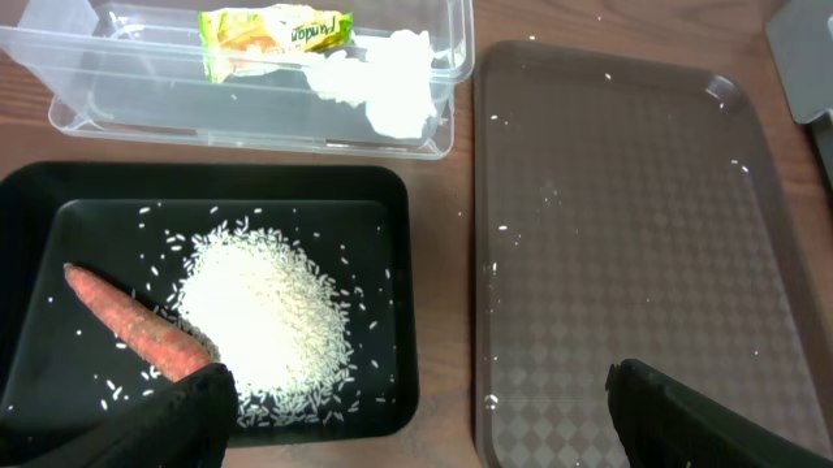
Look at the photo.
Side of the orange carrot stick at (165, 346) with respect to the end effector: left or right?
With respect to the fingers, the orange carrot stick is located on the left.
